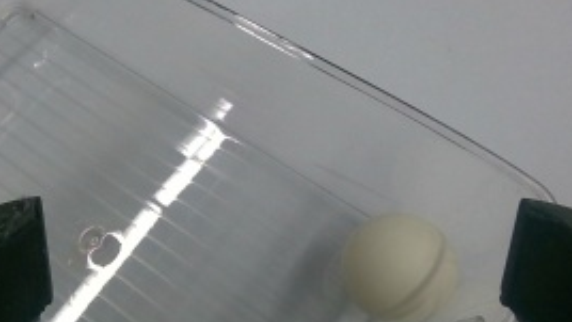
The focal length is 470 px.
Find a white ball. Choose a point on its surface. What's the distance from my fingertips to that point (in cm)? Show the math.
Where the fingertips would meet: pixel (274, 214), depth ≈ 11.4 cm
White ball: pixel (400, 265), depth ≈ 15.4 cm
Forward = object depth - fingertip depth = 15.4 - 11.4 = 4.0 cm
Right of the fingertips ≈ 4.6 cm
Down from the fingertips ≈ 2.0 cm
Distance = √(forward² + right² + down²) = √(4.0² + 4.6² + 2.0²) = 6.4 cm
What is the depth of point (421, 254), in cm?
15.3
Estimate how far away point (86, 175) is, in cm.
21.7
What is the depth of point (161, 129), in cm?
22.4
